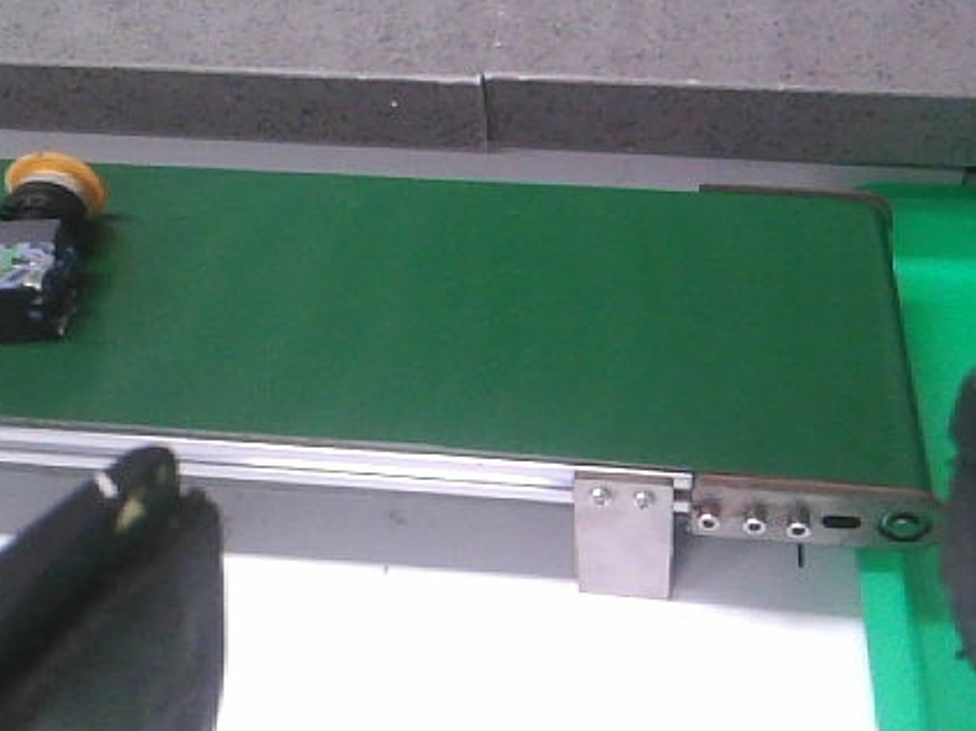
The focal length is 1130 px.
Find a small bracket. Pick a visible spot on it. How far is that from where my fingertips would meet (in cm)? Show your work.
Where the fingertips would meet: at (577, 517), depth ≈ 11.7 cm
Small bracket: at (626, 508), depth ≈ 38.4 cm
Forward = object depth - fingertip depth = 38.4 - 11.7 = 26.7 cm
Right of the fingertips ≈ 2.3 cm
Down from the fingertips ≈ 7.0 cm
Straight-line distance = sqrt(forward^2 + right^2 + down^2) = sqrt(26.7^2 + 2.3^2 + 7.0^2) = 27.7 cm
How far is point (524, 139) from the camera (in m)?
0.544
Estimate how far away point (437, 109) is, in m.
0.537
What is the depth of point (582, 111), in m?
0.531
